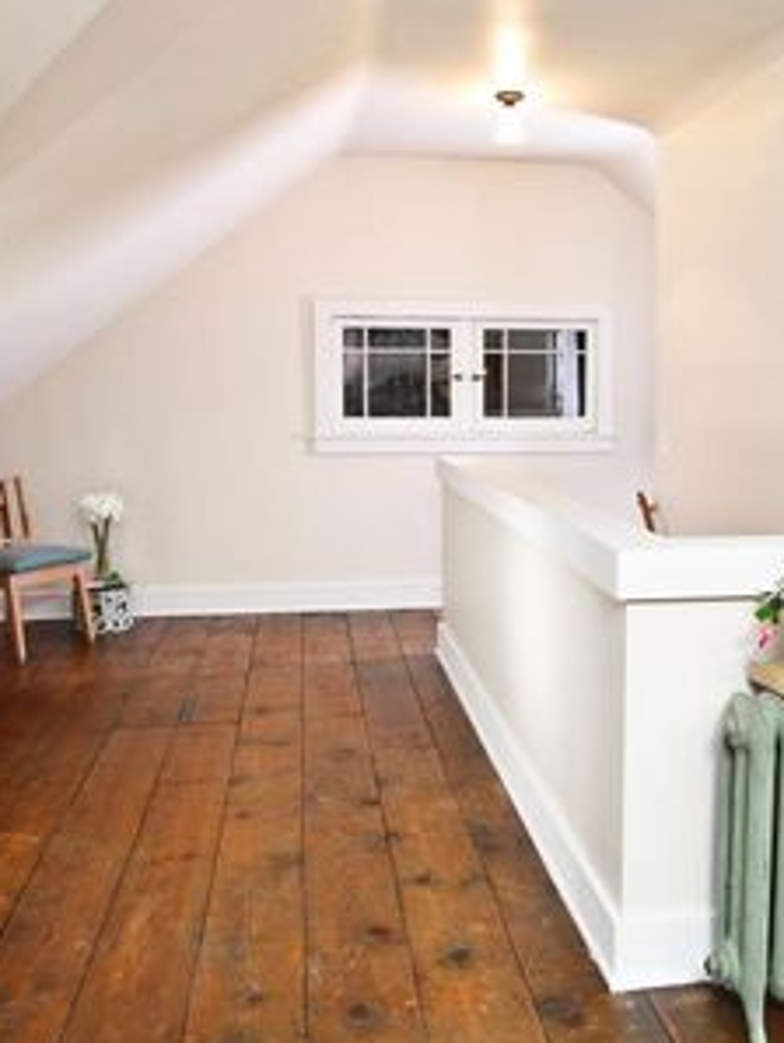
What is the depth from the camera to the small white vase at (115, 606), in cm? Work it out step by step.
Edges: (112, 578), (112, 635)
True span parallel to the image plane ~ 28.0 cm
Apparent span = 635 - 578 = 57 px
Focal length ~ 1010 px
Depth = focal length * true span / apparent span = 1010 * 28.0 / 57 = 496.1 cm
